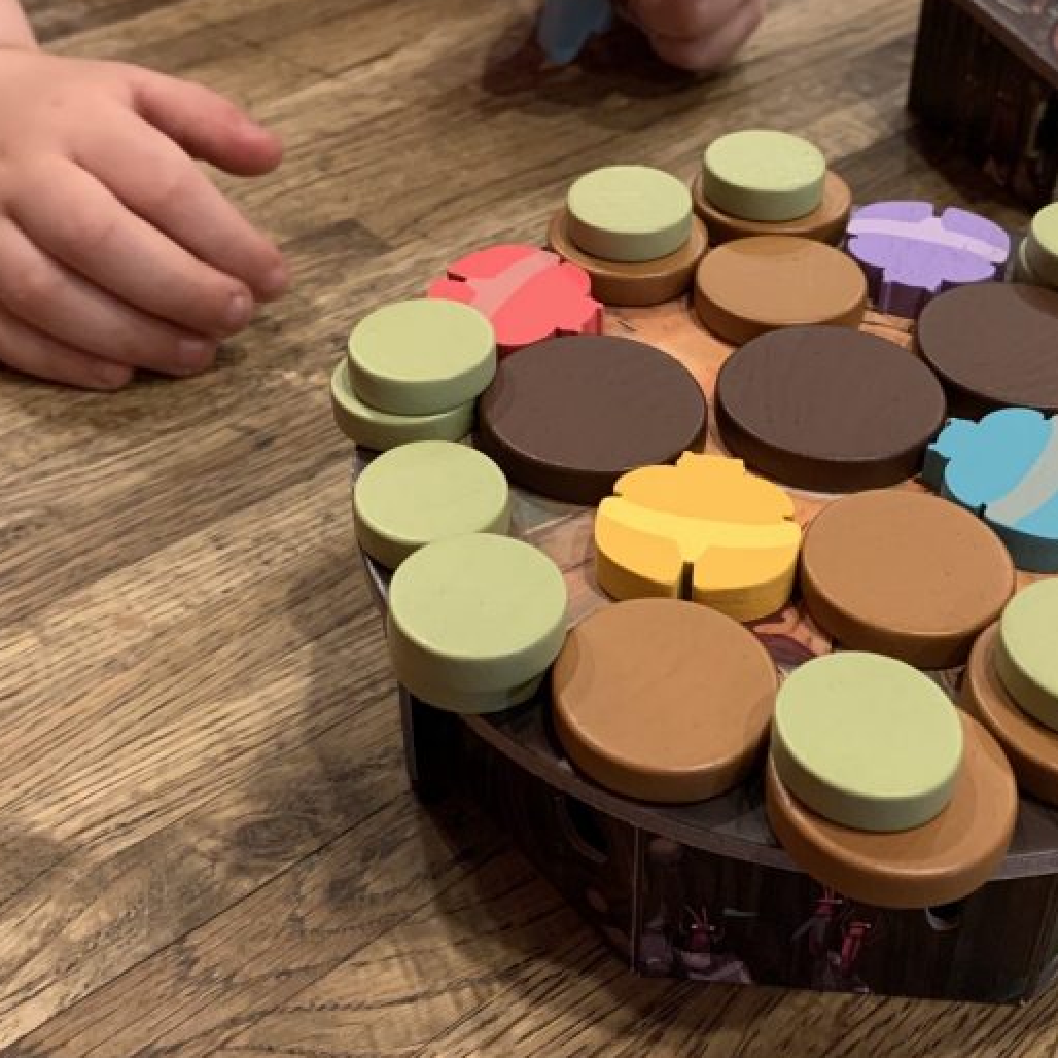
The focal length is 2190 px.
* **the brown token on table @ (x=910, y=851) width estimate (cm):** 4
* **the dark brown wooden disc @ (x=587, y=414) real width (cm):** 4
* **the green token on table @ (x=867, y=742) width (real) (cm):** 3
* **the game box component @ (x=1046, y=54) depth (cm):** 54
* **range the green token on table @ (x=867, y=742) to the brown token on table @ (x=910, y=851) (cm):** 2
